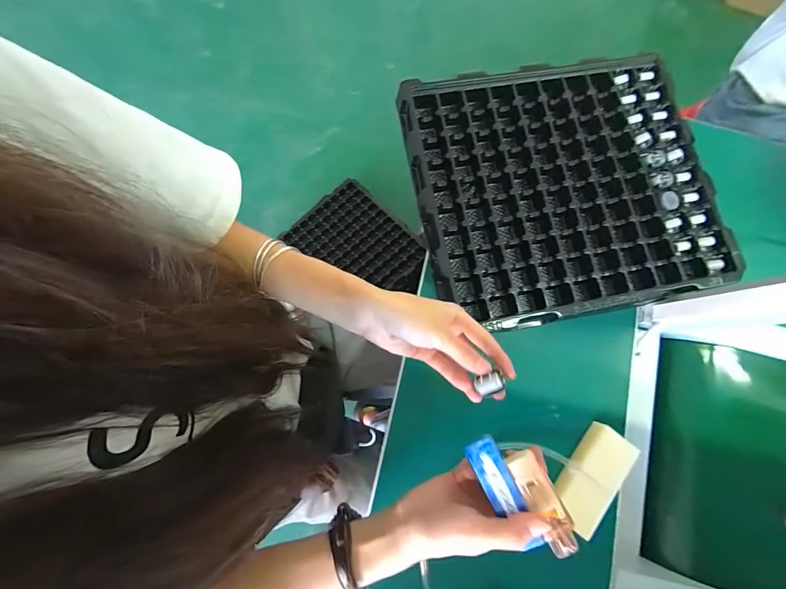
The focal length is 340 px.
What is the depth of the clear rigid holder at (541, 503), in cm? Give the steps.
Endpoints: (517, 450), (570, 556)
Physical span ≈ 8.8 cm
Span in pixels = √((570 − 517)² + (556 − 450)²) = 119 px
Depth = focal length × physical span ÷ span in pixels = 340 × 8.8 ÷ 119 = 25.1 cm
